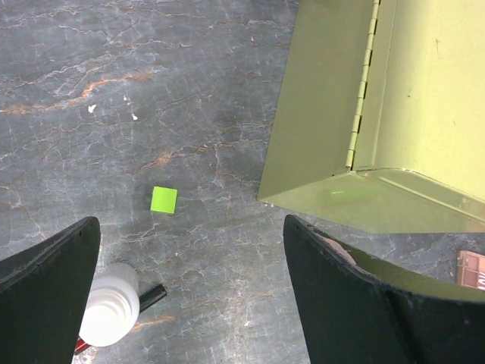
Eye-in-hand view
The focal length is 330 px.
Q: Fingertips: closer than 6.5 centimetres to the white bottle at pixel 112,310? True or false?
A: false
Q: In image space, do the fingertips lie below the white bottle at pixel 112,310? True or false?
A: false
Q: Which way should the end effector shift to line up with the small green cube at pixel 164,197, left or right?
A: left
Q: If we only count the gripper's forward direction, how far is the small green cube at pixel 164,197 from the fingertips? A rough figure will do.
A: around 0.12 metres
